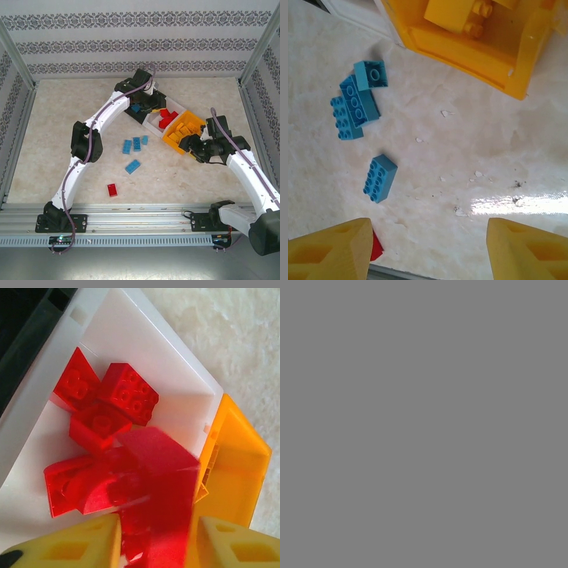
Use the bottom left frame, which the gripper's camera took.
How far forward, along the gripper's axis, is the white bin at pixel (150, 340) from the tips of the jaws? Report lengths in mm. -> Still 88mm.
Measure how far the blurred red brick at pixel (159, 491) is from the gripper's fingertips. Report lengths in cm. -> Something like 2.6cm.
